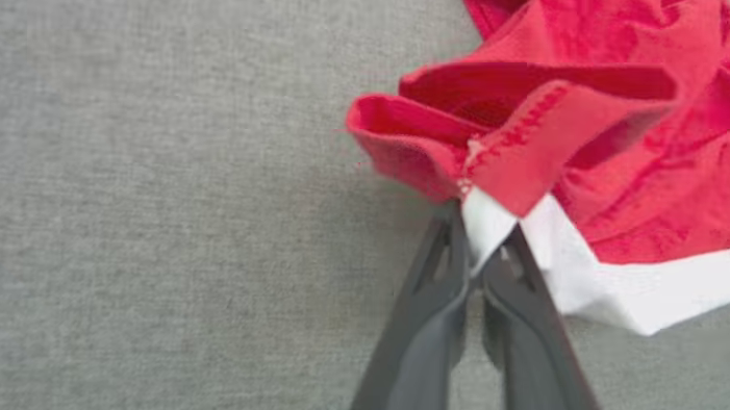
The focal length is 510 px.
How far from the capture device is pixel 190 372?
0.513ft

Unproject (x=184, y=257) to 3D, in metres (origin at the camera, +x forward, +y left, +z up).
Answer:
(0.161, 0.052, -0.015)

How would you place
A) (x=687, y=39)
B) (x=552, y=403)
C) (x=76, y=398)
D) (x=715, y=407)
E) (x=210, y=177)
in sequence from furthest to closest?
(x=715, y=407)
(x=687, y=39)
(x=210, y=177)
(x=76, y=398)
(x=552, y=403)

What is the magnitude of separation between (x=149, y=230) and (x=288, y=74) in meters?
0.07

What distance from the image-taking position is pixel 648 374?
0.21m

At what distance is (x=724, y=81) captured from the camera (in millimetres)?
193

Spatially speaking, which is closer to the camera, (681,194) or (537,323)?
(537,323)

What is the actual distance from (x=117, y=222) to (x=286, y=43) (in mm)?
82

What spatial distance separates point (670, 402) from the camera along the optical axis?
8.51 inches

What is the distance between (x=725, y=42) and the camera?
0.676 ft

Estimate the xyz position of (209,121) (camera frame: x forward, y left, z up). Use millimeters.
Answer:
(172, 48, 27)

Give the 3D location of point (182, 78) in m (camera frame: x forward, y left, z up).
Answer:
(0.173, 0.057, 0.041)

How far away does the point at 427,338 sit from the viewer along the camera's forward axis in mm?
71

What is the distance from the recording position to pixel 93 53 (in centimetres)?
16.6

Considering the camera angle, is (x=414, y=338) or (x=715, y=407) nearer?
(x=414, y=338)

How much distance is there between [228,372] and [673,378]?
0.19 m

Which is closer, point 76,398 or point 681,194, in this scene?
point 76,398

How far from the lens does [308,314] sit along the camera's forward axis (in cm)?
17.0

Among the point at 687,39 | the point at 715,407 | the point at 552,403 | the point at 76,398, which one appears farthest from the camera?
the point at 715,407

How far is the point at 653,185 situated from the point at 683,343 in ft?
0.33

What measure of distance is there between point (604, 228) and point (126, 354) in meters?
0.15

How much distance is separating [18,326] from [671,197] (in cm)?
20.5

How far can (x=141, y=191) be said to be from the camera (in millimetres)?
161
